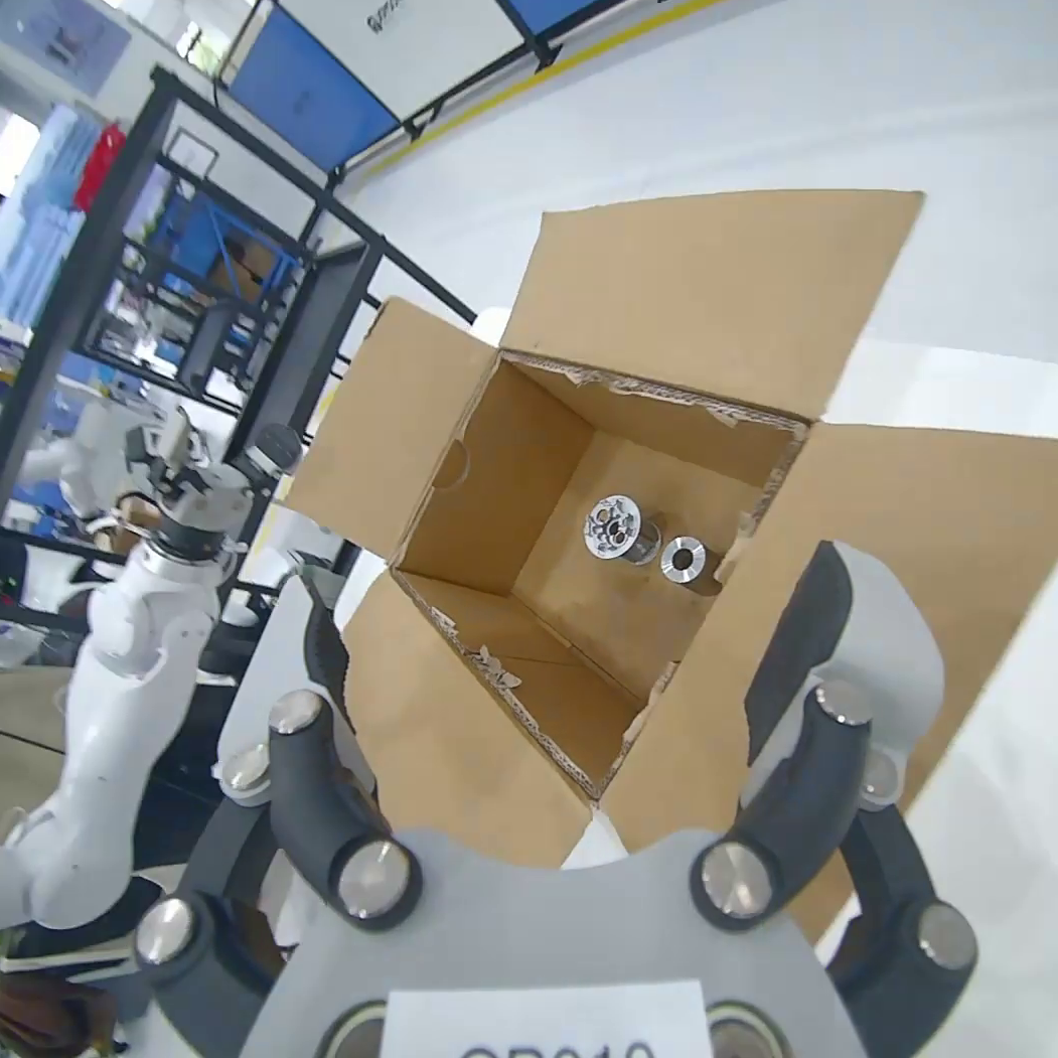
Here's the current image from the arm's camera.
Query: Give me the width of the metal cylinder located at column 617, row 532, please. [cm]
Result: Roughly 7.3 centimeters.
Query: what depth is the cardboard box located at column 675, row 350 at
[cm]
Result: Maybe 30.6 centimeters.
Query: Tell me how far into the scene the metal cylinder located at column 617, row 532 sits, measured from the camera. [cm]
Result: That's 43.8 centimeters.
